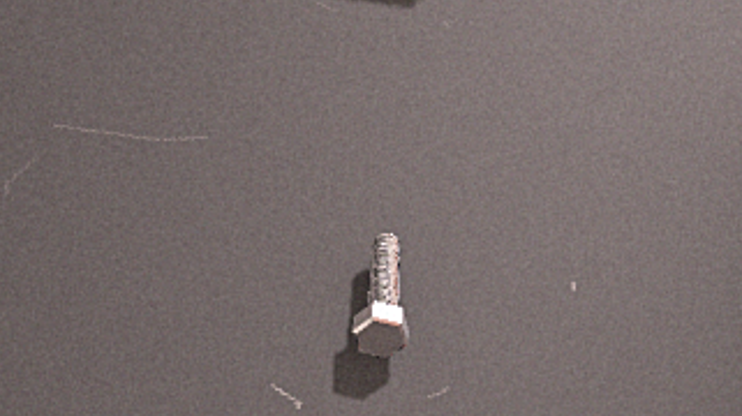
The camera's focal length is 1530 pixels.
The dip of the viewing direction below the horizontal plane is 34 degrees.
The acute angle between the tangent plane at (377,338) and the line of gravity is 0 degrees.
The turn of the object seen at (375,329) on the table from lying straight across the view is 87 degrees.
